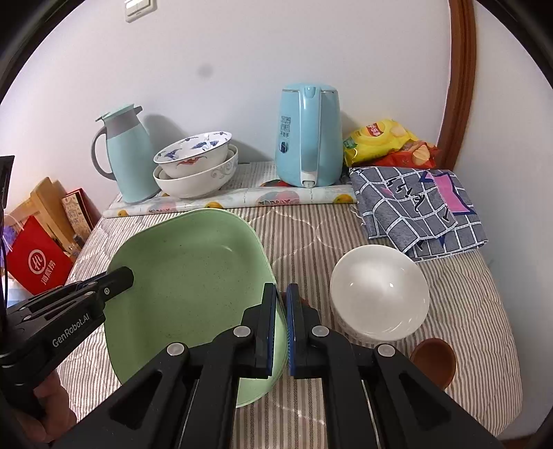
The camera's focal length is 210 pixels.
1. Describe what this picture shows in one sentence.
A black robot gripper reaches over a table with a striped cover, which holds dishes, bowls, blue jugs, a folded cloth and some colourful packets against a white wall.
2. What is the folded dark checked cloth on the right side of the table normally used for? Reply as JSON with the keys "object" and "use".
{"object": "checked cloth", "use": "wiping or drying things, or covering a surface"}
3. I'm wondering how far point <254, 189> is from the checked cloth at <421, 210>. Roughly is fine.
320 mm
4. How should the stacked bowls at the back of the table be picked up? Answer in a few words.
Gently, one at a time from the top.
